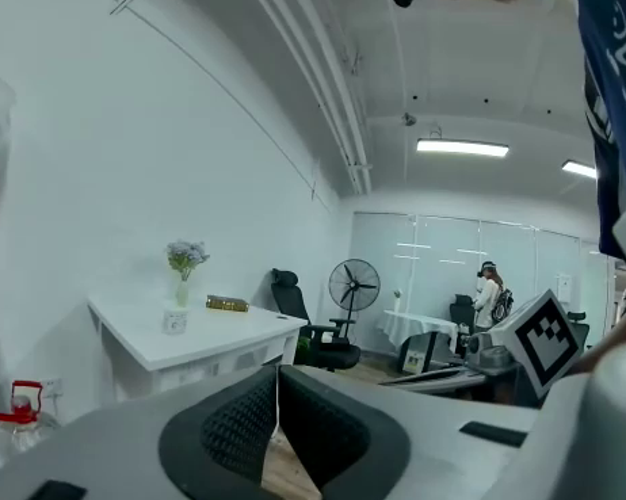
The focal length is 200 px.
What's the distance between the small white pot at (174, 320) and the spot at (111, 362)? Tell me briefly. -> The distance is about 0.61m.
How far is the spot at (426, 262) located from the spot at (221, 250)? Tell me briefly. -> Around 3.24m, point to point.
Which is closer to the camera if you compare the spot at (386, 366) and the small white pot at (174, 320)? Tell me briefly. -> The small white pot at (174, 320), it seems.
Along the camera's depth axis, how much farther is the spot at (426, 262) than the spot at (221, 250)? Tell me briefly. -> 2.03m, approximately.
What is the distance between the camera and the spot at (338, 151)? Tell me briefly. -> Approximately 3.53m.
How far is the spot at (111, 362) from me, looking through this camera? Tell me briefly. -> Somewhere near 0.59m.
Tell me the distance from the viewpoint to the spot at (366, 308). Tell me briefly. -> 3.42m.
